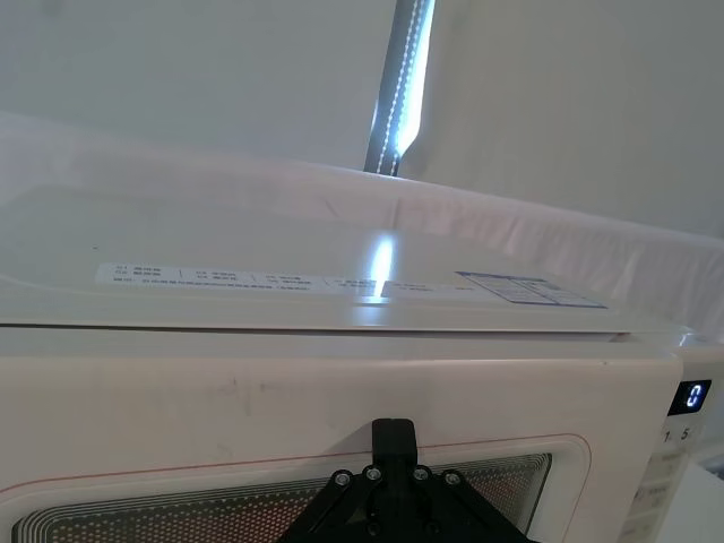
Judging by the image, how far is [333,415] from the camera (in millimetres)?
169

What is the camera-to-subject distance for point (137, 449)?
0.154m

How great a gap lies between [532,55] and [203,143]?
0.595 meters

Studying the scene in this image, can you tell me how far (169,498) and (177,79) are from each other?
1.895 ft

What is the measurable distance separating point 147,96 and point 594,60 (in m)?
0.795

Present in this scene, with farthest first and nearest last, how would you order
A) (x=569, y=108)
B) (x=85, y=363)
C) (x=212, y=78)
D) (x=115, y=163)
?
(x=569, y=108), (x=212, y=78), (x=115, y=163), (x=85, y=363)

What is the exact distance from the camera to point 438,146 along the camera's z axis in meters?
0.791

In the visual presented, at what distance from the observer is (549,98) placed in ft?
2.767

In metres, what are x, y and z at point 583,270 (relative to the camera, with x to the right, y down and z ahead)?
(0.364, -0.001, 0.749)

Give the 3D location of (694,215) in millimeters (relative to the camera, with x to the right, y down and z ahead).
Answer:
(838, -144, 1135)

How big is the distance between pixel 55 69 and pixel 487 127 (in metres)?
0.655

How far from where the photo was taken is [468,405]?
0.184m

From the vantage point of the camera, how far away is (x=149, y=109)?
58.7cm

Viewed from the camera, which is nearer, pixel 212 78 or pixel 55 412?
pixel 55 412

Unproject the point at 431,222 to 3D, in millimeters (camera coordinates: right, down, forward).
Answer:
(85, -64, 586)

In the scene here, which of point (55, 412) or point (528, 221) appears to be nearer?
point (55, 412)

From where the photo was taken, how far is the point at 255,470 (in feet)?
0.546

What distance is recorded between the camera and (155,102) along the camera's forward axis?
0.588 meters

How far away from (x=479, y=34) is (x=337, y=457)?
0.775 m

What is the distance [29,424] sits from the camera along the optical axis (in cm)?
14.3

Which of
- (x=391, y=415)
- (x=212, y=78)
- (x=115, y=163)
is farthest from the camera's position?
(x=212, y=78)

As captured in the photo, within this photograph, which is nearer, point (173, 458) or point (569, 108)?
point (173, 458)

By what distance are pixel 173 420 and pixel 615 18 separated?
102.9 centimetres
